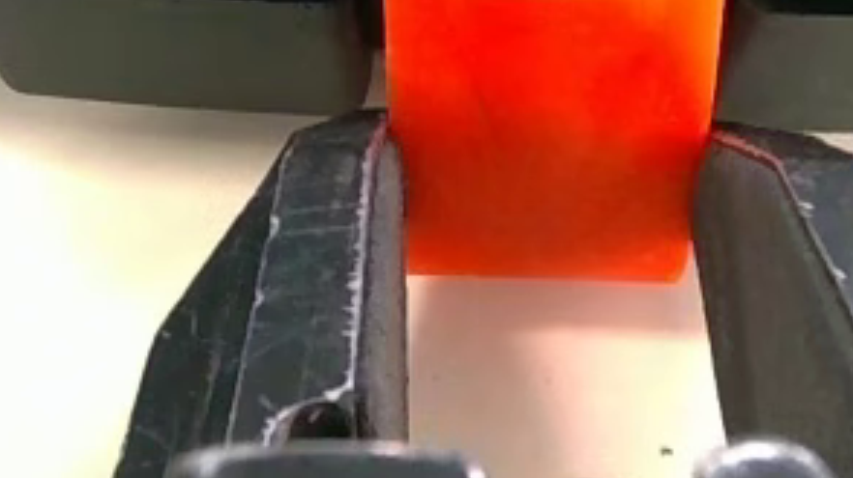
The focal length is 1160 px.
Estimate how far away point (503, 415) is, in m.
0.11
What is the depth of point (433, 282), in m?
0.12
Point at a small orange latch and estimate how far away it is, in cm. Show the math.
Location: (546, 111)
Opposite edges: (387, 61), (714, 69)
Span in the image = √((714 − 387)² + (69 − 61)²) = 327 px
Physical span ≈ 2.7 cm
Depth = focal length × physical span ÷ span in the image = 1160 × 2.7 ÷ 327 = 9.6 cm
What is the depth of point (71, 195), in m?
0.13
